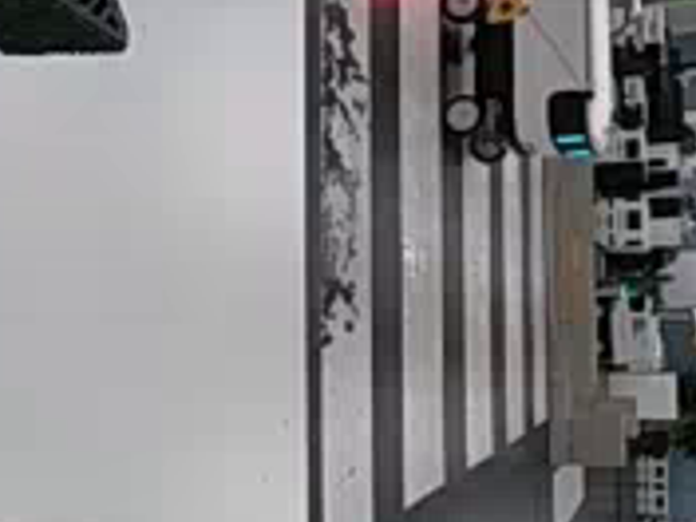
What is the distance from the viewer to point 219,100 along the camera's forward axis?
540mm

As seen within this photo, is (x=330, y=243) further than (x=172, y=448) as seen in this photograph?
Yes

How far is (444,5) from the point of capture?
3.895 metres

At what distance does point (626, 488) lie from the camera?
10873mm

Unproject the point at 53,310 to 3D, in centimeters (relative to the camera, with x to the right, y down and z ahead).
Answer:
(-13.0, 2.3, 39.9)

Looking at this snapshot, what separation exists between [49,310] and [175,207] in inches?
4.55

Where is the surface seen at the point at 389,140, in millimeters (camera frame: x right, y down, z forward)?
(160, -439, 3165)

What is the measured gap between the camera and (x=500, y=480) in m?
4.719

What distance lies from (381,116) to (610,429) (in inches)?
172.20

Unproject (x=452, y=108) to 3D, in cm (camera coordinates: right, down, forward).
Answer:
(47.2, -67.2, 380.2)

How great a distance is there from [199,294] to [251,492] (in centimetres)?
13.7

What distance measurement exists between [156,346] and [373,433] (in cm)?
247.9

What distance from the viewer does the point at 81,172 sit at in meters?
0.421

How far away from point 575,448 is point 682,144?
4849mm

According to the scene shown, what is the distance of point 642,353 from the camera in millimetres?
9248

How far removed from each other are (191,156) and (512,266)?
4836 mm

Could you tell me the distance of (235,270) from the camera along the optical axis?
54.8 cm

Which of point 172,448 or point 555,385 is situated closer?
point 172,448

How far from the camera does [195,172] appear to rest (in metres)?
0.512

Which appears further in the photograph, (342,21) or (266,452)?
(342,21)

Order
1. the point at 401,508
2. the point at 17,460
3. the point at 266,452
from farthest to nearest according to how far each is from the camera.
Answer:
the point at 401,508 > the point at 266,452 > the point at 17,460

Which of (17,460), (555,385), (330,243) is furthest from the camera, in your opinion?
(555,385)

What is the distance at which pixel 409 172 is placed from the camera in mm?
3354
